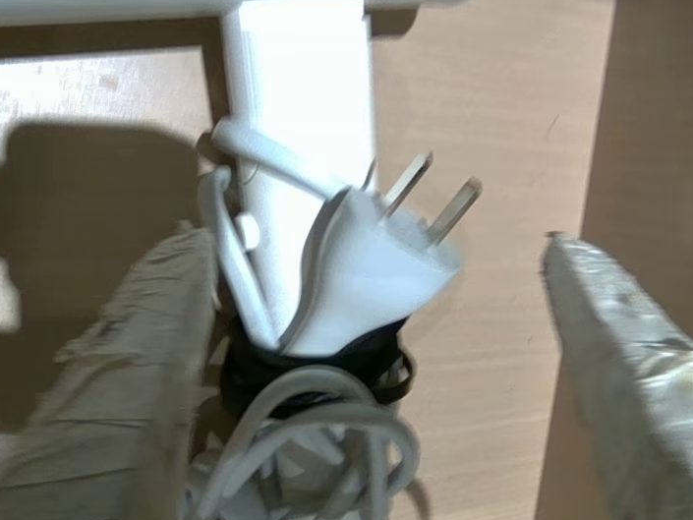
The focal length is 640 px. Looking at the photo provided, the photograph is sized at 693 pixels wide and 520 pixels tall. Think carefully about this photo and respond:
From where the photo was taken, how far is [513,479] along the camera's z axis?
40.6cm

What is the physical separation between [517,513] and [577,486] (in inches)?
2.00

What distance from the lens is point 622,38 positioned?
0.349 meters

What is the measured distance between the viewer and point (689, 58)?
314 mm

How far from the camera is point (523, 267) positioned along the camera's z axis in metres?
0.360

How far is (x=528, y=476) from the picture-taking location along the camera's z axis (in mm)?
411

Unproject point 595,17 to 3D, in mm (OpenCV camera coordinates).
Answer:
(134, -131, 352)

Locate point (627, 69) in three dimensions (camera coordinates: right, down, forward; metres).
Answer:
(0.150, -0.101, 0.347)

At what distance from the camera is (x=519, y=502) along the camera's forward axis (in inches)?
16.51

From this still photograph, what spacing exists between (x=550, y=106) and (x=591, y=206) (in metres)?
0.062

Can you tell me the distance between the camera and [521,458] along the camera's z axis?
15.92 inches

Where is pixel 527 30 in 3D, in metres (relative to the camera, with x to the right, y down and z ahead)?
(0.094, -0.119, 0.338)

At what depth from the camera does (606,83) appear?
1.178 ft

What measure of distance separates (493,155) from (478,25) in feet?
0.217

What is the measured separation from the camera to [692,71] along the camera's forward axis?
31.3 cm
